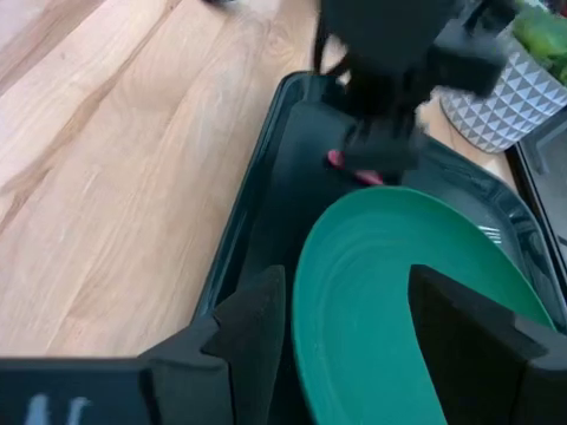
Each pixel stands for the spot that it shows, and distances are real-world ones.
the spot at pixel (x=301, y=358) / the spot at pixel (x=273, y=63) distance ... 312 millimetres
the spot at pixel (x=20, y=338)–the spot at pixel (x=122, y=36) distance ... 248 millimetres
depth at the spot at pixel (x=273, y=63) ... 405 millimetres
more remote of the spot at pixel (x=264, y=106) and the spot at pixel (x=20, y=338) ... The spot at pixel (x=264, y=106)
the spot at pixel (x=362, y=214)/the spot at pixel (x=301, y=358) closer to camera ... The spot at pixel (x=301, y=358)
